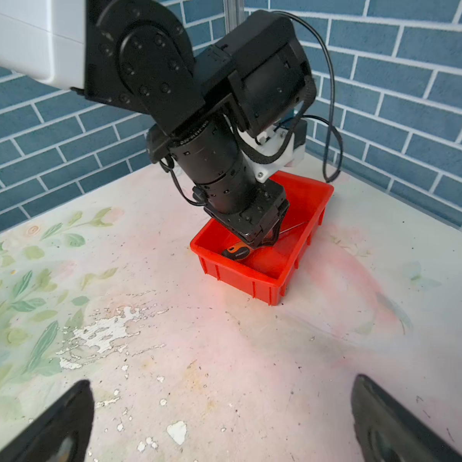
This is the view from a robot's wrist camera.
Operator: In the approach direction, what's the distance between the fingertips and the bin at (245, 276)? (in inches) Roughly is fine. Leave out the unit.
Robot: 8
Operator: Gripper needs to go left or right to reach the bin at (245, 276)?
Robot: right
